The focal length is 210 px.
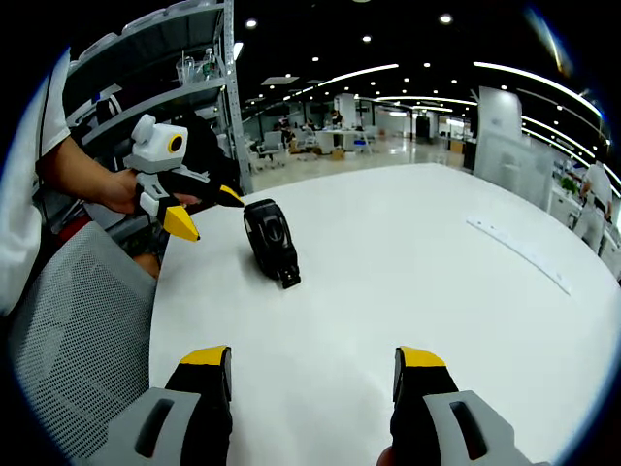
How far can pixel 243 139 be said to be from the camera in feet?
2.838

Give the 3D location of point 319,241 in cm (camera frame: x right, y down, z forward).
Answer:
(1.1, -0.8, 32.7)

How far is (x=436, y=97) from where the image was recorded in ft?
12.719

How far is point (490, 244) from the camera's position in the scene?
261mm

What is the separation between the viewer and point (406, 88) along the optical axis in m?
4.195

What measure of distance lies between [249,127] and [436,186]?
558.2cm

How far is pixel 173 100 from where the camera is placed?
59.6cm

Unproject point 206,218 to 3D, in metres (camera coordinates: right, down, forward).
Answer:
(-0.267, -0.068, 0.463)

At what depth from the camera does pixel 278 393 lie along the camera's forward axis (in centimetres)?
13.5

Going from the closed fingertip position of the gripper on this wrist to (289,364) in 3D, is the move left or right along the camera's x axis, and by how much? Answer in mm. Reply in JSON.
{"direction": "left", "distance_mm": 25}

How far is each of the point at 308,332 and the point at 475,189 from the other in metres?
0.668

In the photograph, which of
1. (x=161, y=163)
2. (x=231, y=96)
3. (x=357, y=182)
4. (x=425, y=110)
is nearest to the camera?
(x=161, y=163)

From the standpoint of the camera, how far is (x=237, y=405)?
124mm

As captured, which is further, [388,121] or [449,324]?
[388,121]

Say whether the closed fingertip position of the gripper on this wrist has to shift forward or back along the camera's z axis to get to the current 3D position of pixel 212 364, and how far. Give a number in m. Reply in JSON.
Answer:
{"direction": "back", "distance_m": 0.048}

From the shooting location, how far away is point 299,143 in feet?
16.011

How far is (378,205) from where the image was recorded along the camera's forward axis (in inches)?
16.44

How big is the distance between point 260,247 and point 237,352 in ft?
0.432

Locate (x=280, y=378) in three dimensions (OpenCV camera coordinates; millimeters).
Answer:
(-28, 113, 149)

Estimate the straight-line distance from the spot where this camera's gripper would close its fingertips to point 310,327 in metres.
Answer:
0.073

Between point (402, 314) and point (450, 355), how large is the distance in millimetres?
69

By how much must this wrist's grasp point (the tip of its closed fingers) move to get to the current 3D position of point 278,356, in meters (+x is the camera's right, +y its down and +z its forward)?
(-0.035, 0.041, 0.044)

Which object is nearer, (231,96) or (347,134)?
(231,96)

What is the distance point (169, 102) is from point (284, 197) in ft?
2.617

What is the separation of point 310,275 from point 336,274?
1.28 inches

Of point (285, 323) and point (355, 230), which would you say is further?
point (355, 230)

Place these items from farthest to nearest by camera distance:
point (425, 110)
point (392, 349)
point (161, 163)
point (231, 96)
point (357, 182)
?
point (425, 110) → point (231, 96) → point (357, 182) → point (161, 163) → point (392, 349)
